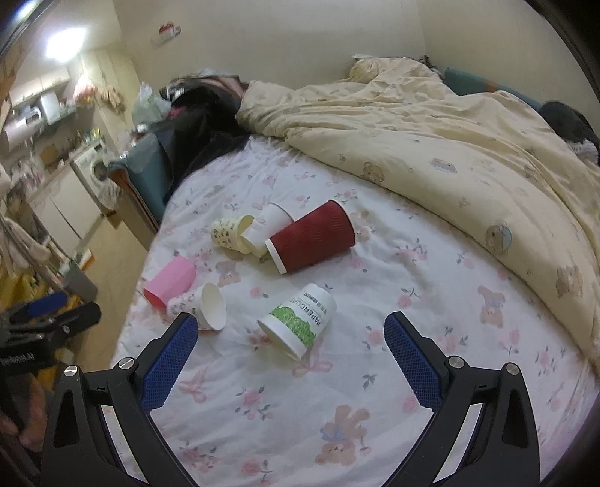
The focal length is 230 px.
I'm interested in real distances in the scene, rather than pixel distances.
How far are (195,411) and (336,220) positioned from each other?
0.335m

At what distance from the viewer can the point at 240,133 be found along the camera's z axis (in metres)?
0.937

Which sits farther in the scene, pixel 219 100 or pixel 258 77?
pixel 258 77

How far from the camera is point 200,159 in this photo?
0.761 m

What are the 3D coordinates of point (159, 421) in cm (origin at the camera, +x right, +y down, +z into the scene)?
(-18.0, 23.7, 21.3)

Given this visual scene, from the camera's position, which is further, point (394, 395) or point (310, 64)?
point (310, 64)

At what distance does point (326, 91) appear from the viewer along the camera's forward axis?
0.976 m

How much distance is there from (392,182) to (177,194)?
0.547 meters

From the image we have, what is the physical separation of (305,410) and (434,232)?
0.332 meters

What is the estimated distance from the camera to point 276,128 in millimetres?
716

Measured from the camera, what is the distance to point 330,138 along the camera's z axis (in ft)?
1.728

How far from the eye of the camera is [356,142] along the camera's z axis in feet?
1.554

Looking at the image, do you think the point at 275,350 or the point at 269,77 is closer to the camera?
the point at 275,350

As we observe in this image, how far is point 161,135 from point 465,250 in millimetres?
801

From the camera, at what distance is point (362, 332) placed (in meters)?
0.276

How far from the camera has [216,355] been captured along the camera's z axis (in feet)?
0.945

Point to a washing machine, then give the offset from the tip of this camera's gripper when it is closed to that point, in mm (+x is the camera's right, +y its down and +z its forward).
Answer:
(98, 171), offset (-2266, -963, 1775)

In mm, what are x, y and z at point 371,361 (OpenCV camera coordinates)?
(99, 137, 246)

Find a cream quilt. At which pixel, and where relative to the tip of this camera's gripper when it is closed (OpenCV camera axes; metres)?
(431, 150), offset (0.300, -0.248, 0.264)
